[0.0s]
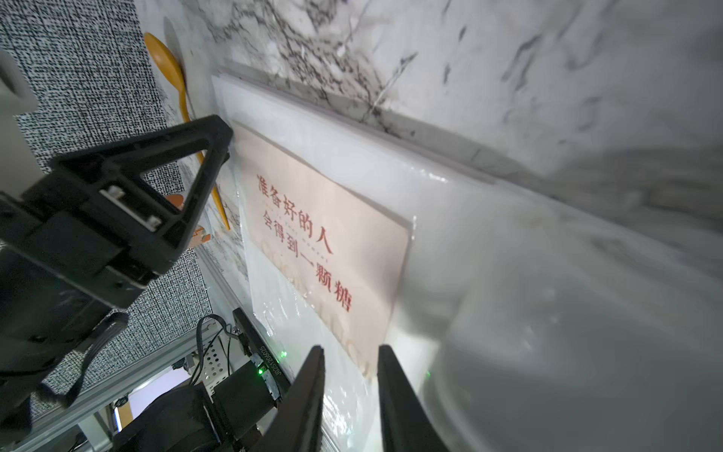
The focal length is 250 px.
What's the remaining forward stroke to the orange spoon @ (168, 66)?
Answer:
I'd say 7.7 in.
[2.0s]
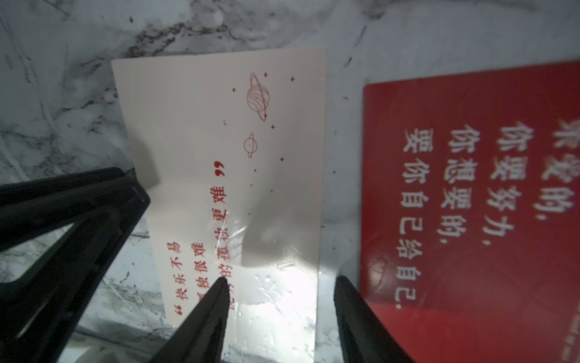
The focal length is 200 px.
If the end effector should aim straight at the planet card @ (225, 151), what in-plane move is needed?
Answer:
Shift it 1.1 in left and 2.2 in up.
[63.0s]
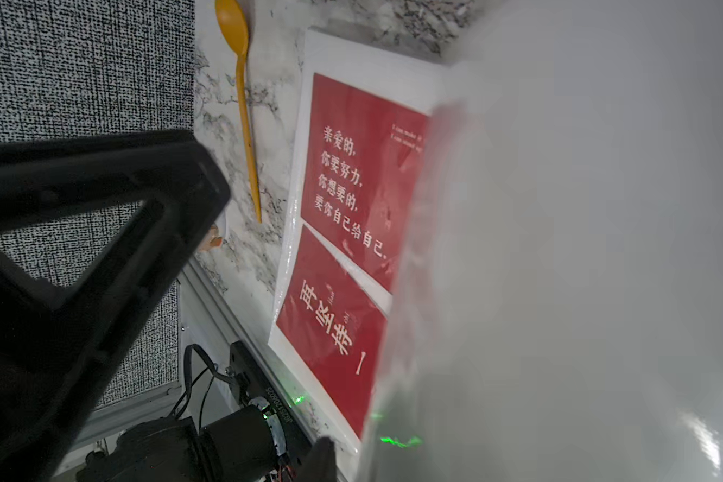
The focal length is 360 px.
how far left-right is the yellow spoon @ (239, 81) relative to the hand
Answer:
Looks like 5.0 in left.
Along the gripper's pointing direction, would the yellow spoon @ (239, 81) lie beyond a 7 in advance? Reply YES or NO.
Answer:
YES
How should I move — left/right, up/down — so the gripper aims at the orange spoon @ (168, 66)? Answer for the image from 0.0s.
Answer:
That's 6.5 in left and 4.0 in up.
